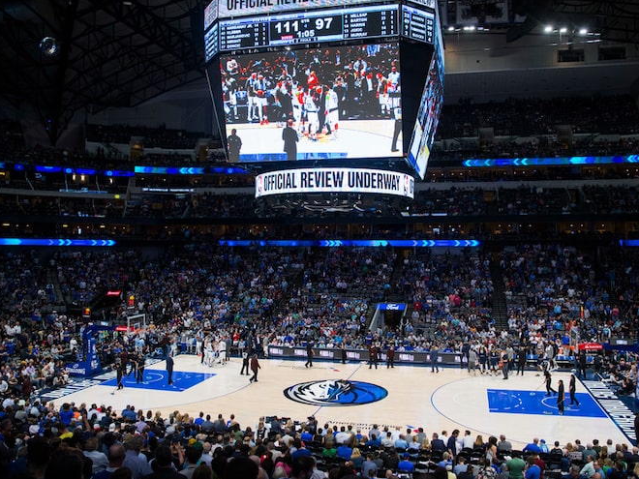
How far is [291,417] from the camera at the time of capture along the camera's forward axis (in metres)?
21.7

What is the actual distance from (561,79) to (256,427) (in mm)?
41495

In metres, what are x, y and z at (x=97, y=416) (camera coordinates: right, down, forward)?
(-6.62, 5.29, 18.12)

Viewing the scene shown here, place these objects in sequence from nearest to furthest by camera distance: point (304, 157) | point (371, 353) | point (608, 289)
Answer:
point (304, 157) < point (371, 353) < point (608, 289)

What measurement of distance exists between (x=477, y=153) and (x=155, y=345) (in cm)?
2920

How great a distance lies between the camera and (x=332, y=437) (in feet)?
49.9

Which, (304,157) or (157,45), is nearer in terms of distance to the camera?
(304,157)

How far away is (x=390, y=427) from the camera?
2015 cm

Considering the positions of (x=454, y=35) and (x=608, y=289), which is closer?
(x=608, y=289)

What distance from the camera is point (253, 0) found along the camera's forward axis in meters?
25.2

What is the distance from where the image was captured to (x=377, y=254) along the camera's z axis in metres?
46.2

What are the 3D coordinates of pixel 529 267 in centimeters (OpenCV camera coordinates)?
(1489, 200, 4141)

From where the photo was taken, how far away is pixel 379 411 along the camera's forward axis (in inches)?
872

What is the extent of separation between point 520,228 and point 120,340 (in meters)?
30.3

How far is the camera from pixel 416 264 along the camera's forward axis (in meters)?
43.9

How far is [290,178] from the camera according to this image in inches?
1032

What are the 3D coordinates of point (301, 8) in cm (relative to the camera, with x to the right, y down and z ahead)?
(-74, -966, 2475)

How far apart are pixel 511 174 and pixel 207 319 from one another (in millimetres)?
27366

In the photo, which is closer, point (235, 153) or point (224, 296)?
point (235, 153)

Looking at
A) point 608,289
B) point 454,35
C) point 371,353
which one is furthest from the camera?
point 454,35

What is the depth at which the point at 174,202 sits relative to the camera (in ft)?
178

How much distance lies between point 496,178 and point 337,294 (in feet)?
58.5

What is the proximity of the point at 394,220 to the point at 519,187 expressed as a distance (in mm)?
10835
